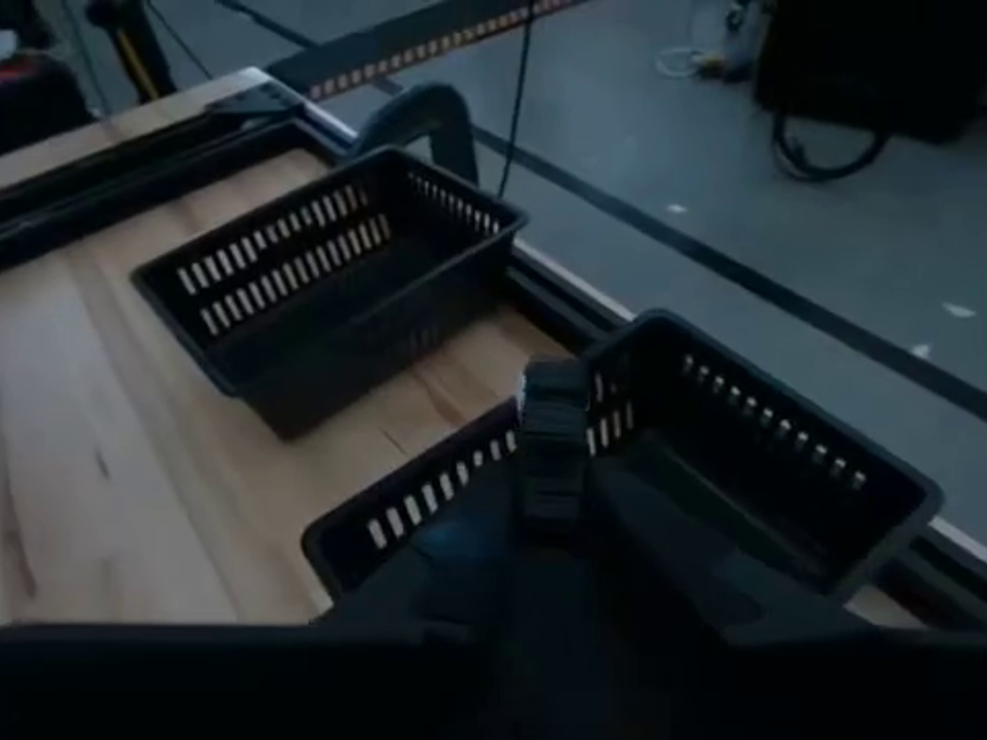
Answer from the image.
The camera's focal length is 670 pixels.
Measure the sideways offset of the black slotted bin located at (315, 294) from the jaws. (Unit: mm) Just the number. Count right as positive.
-101

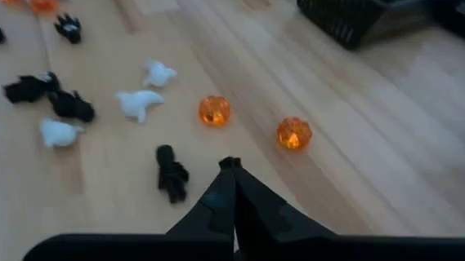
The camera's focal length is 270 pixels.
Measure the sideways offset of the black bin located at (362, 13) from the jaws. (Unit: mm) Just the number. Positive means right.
+119

